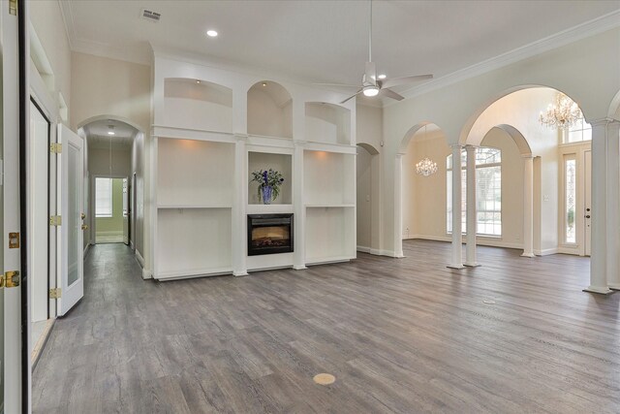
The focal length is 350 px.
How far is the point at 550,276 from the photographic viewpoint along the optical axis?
605 centimetres

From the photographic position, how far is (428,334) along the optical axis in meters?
3.36

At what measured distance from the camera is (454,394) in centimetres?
229

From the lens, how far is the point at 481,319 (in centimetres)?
379

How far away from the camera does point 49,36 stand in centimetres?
353

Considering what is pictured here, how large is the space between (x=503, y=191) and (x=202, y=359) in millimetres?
10006

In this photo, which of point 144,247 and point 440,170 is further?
point 440,170

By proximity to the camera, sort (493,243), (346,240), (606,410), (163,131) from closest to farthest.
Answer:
(606,410) → (163,131) → (346,240) → (493,243)

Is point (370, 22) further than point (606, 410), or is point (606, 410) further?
point (370, 22)

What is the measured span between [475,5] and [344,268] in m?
4.68

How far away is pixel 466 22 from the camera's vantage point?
4.88m

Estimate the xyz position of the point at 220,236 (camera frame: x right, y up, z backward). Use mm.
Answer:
(-1609, -522, -6371)

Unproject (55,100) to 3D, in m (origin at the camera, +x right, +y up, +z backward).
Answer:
(-2.81, 1.18, -3.92)

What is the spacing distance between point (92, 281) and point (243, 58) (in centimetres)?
442

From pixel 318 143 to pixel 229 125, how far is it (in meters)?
1.75

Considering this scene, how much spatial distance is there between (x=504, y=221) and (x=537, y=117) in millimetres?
3130

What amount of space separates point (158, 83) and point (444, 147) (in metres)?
9.39

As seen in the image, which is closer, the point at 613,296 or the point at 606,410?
the point at 606,410

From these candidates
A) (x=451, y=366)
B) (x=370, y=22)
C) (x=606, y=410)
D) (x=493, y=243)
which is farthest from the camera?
(x=493, y=243)

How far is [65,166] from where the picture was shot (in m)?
3.98

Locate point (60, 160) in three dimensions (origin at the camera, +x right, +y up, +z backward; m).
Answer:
(-2.72, 0.51, -3.88)

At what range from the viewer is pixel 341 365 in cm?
272

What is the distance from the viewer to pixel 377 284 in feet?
18.0
